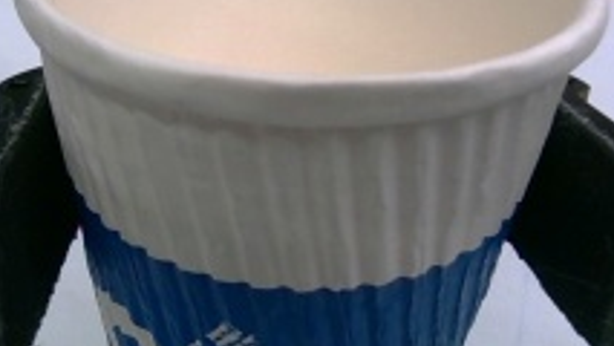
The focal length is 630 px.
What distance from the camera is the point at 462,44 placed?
103mm

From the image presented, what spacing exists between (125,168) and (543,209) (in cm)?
6.0

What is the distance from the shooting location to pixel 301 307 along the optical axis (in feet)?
0.232

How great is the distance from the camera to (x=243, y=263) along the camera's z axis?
0.067 metres

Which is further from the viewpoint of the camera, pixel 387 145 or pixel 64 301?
pixel 64 301

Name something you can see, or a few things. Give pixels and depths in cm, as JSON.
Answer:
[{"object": "cup", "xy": [301, 171], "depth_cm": 6.0}]

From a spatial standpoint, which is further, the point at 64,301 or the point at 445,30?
the point at 64,301

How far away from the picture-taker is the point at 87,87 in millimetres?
61

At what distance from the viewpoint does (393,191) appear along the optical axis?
0.207ft

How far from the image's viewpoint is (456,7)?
10.3cm

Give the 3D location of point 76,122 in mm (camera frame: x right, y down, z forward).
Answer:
(-26, -6, 68)

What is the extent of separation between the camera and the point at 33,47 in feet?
0.897

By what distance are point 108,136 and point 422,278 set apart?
38mm

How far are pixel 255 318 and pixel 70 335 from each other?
0.119 metres

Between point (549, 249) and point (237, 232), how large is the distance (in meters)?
0.051

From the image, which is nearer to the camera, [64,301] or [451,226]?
[451,226]

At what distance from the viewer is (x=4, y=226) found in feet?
0.236

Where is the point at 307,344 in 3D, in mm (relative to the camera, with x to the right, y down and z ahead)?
(0, 20, 75)
